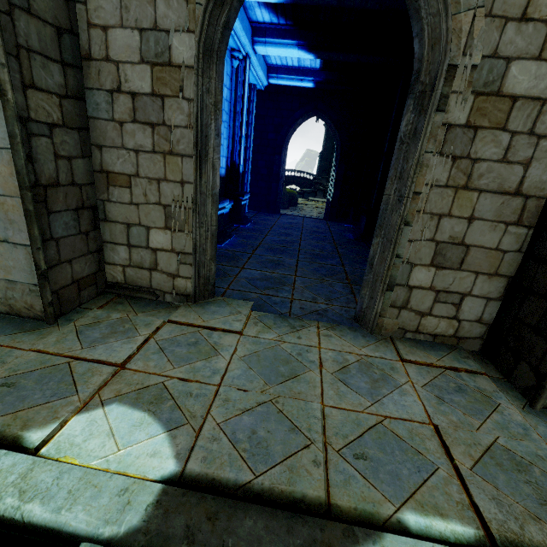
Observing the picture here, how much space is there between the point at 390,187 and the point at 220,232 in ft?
17.7

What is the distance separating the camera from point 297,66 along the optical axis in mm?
11398

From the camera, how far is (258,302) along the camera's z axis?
4680 millimetres

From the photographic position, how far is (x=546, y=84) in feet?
9.57

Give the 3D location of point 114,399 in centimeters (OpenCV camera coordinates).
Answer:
(-148, 117, 254)

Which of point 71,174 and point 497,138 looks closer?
point 497,138

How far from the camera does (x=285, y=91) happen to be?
12.8m

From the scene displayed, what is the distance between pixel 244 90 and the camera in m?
9.30

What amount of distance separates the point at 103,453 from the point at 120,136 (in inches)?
143

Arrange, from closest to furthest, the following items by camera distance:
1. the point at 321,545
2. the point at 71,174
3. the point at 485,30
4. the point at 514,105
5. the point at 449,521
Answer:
the point at 321,545
the point at 449,521
the point at 485,30
the point at 514,105
the point at 71,174

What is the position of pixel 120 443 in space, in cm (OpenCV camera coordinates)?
(-121, 134, 216)

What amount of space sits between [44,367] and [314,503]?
2.83 meters

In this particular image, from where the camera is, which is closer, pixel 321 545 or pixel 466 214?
pixel 321 545

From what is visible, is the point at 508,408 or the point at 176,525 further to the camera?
the point at 508,408

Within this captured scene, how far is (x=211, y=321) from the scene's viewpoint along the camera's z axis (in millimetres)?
3908

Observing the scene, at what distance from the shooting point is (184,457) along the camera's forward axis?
211 centimetres

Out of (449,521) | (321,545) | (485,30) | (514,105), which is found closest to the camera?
(321,545)

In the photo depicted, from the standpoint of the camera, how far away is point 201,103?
135 inches

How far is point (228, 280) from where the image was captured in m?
5.41

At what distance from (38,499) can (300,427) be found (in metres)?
1.88

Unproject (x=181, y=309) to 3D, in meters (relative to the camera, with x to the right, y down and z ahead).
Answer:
(-1.39, 0.55, 4.13)

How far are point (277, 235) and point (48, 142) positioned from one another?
23.5 ft

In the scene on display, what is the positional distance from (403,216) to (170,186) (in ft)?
10.3
